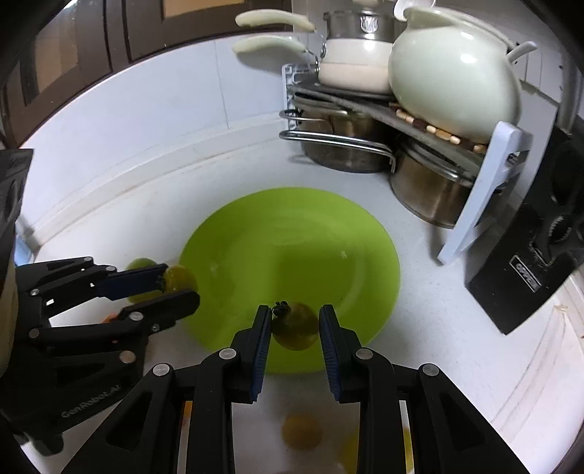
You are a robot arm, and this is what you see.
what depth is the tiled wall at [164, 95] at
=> 28.5 centimeters
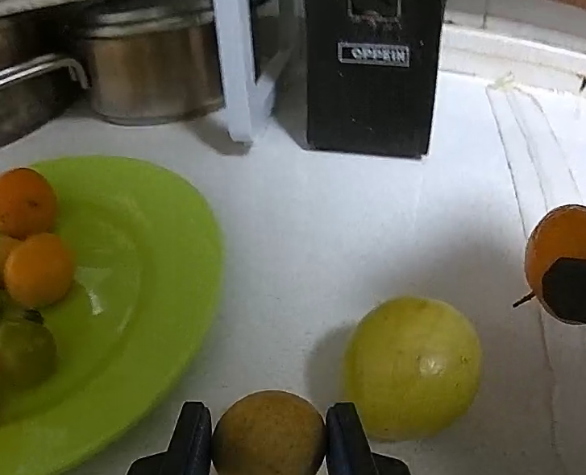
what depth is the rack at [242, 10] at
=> 25.3 centimeters
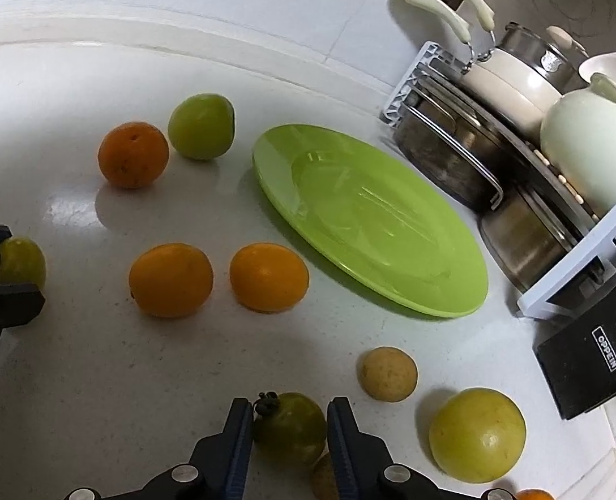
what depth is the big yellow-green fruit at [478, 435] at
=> 13.3 centimeters
